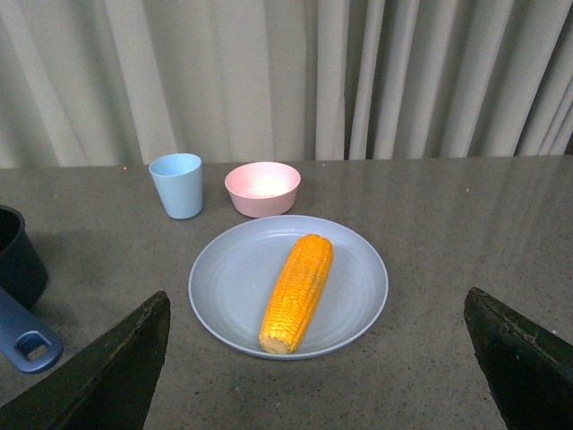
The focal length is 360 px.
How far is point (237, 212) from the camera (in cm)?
56.1
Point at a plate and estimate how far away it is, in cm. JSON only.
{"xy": [235, 272], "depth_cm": 43.6}
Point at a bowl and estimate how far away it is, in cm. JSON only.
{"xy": [261, 187], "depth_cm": 60.0}
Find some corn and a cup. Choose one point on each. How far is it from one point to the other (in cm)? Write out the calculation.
Corn: at (293, 304), depth ≈ 34.2 cm
Cup: at (172, 188), depth ≈ 50.8 cm
Difference across the image ≈ 21.0 cm
Depth difference = 50.8 - 34.2 = 16.6 cm
Straight-line distance = √(difference across the image² + depth difference²) = √(21.0² + 16.6²) = 26.8 cm
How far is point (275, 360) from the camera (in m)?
0.341
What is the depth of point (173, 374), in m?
0.332
